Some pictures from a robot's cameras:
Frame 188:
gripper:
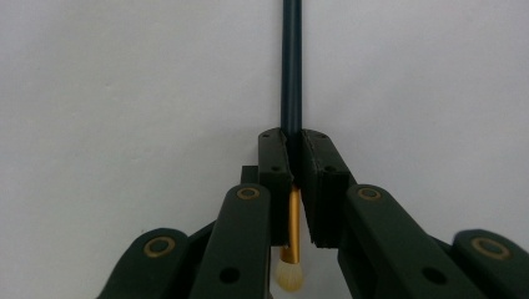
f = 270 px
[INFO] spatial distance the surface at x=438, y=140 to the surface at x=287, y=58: 7 centimetres
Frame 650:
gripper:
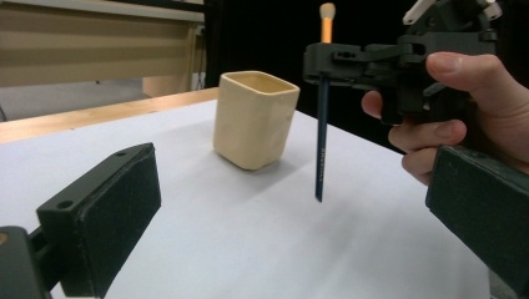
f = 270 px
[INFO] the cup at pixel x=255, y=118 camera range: 32 centimetres
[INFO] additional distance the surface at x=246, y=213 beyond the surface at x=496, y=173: 22 centimetres
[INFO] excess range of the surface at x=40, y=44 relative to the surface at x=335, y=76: 102 centimetres
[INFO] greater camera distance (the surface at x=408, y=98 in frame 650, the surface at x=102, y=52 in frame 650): the surface at x=102, y=52 in frame 650
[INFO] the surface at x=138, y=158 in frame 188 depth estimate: 11 centimetres
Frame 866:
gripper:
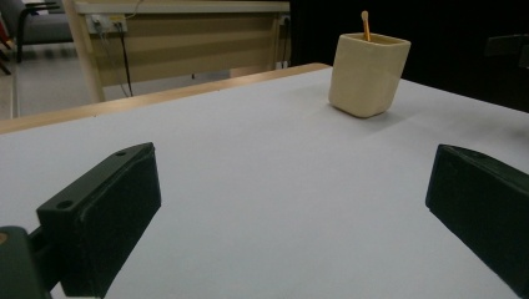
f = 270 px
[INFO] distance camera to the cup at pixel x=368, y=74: 38 centimetres
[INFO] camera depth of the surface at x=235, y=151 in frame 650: 35 centimetres
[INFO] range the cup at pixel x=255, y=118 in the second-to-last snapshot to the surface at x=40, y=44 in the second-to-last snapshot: 142 centimetres
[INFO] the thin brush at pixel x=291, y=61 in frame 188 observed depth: 10 centimetres
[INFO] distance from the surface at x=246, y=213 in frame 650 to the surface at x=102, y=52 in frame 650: 154 centimetres
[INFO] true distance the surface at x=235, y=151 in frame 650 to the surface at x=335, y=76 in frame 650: 19 centimetres
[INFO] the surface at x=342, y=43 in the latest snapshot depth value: 39 centimetres
